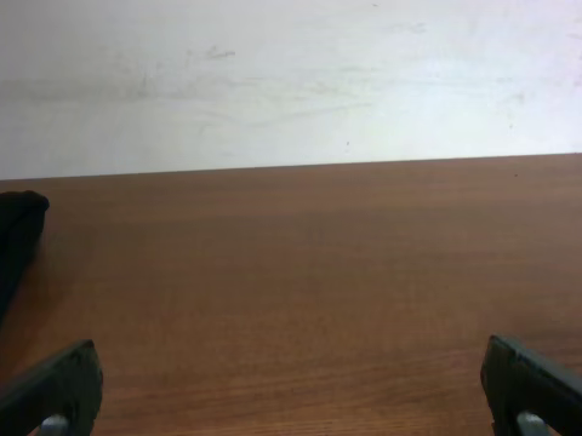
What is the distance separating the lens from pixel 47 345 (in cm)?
31.8

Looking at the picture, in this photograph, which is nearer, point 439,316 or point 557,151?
point 439,316

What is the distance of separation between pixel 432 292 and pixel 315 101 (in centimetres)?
34.0

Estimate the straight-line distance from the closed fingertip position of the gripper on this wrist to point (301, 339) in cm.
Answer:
23.3

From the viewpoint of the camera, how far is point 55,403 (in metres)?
0.08

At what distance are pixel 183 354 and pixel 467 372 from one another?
0.21m

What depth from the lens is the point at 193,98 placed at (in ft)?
1.87

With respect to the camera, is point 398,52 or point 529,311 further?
point 398,52

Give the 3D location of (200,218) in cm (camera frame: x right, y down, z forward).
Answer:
(-11.2, 0.1, 49.2)

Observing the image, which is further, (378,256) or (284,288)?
(378,256)

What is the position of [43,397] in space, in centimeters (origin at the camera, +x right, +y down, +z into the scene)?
(-4.7, 3.4, 7.4)

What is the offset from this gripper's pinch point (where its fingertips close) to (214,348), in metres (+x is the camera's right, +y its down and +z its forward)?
(-0.061, 0.070, 0.218)

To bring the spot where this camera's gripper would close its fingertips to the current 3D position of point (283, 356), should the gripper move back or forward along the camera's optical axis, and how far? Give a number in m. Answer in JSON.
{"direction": "forward", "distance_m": 0.210}

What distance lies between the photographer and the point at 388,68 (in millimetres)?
566

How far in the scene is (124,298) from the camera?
0.37 metres

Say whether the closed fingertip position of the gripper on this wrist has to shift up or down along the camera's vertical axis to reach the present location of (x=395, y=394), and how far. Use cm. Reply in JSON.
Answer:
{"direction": "down", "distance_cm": 9.0}

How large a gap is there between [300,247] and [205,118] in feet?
0.89

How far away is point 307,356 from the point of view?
0.30m

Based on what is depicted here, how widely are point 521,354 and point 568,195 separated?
21.74 inches

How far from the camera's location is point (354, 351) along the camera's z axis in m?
0.31

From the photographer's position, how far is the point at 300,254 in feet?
1.39

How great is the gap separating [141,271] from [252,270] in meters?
0.11

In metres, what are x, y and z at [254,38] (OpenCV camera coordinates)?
(-0.050, -0.245, 0.535)

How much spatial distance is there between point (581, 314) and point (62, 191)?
0.64 m

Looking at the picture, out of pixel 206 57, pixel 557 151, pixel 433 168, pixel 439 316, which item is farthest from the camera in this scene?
pixel 557 151

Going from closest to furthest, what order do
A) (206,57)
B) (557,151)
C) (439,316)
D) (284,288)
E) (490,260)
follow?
(439,316), (284,288), (490,260), (206,57), (557,151)

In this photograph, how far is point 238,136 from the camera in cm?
60.2
